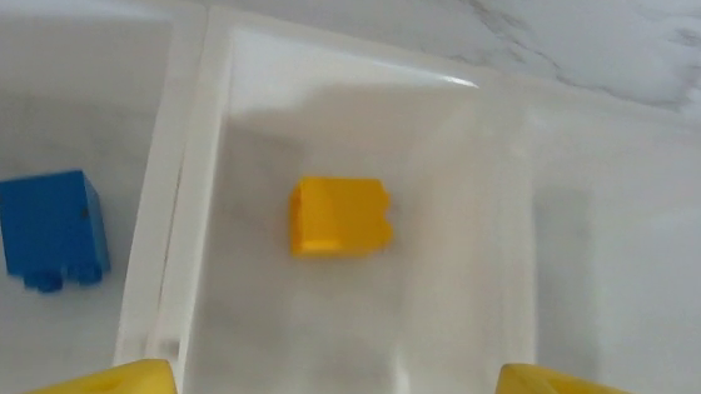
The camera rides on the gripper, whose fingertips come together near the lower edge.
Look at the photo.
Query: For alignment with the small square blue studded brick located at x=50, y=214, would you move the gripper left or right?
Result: left
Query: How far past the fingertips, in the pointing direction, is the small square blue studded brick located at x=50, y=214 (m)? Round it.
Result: 0.10
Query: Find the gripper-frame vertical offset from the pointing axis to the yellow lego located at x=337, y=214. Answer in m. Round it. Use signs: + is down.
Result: 0.03
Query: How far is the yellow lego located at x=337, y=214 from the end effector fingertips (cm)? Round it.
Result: 13
